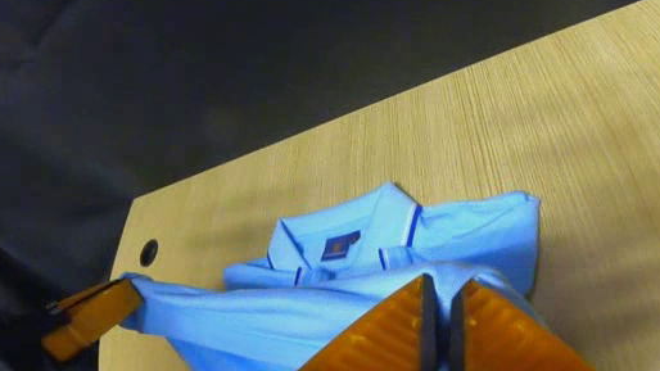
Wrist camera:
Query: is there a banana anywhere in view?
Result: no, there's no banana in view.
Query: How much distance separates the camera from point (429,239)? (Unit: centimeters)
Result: 30.5
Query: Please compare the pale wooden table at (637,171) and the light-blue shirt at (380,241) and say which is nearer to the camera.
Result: pale wooden table
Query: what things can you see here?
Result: a light blue collared shirt, a pale wood-grain table, orange gripper fingers, another orange gripper, dark backdrop
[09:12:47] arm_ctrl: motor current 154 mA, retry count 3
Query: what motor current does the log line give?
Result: the log line gives a motor current of 154 mA.
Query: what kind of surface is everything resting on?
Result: it's a pale wood-grain tabletop.
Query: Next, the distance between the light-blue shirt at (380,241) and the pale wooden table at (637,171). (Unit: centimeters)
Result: 20.2
